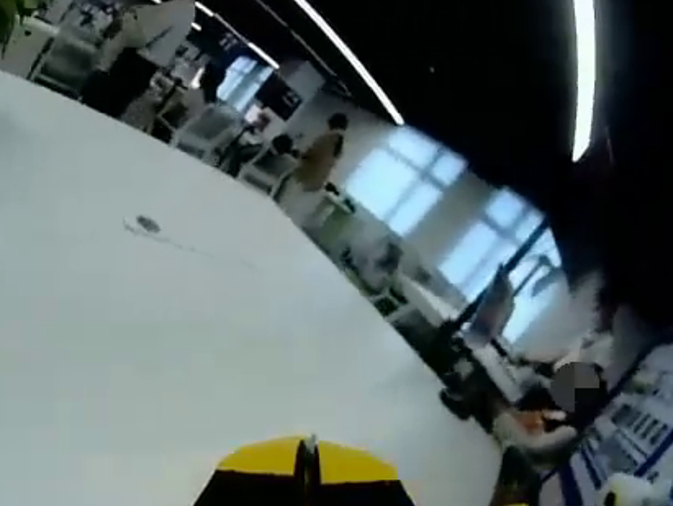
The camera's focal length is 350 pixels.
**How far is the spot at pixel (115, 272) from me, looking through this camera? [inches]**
12.2 in

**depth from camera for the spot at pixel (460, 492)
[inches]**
15.7 in

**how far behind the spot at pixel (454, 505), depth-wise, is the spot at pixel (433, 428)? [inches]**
7.0 in

